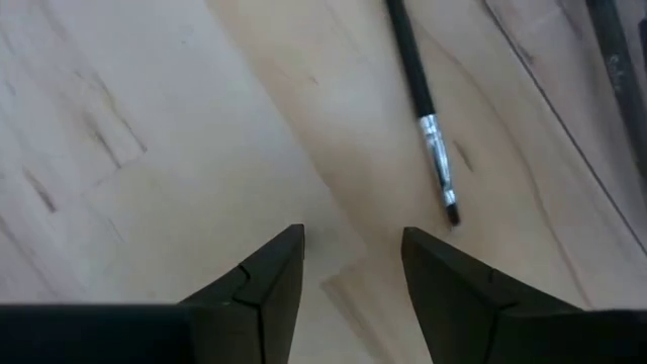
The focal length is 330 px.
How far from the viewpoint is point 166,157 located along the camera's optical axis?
11.8 cm

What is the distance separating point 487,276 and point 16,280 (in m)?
0.153

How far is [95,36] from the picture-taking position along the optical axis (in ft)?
0.378

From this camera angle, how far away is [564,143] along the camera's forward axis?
0.116m

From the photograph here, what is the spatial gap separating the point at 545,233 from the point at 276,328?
105 mm

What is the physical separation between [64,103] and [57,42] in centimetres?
2.1

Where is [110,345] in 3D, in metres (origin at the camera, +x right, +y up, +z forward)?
(-0.023, -0.018, 0.035)

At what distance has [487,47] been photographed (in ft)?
0.383

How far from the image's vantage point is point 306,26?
118 millimetres

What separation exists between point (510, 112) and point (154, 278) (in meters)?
0.141

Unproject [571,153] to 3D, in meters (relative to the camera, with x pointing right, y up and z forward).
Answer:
(0.089, 0.011, 0.116)

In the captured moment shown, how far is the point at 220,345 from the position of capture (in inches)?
1.67

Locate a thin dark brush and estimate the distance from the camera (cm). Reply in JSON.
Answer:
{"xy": [425, 111], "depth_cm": 11.5}

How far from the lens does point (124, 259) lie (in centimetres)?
11.8

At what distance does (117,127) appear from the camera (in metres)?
0.116
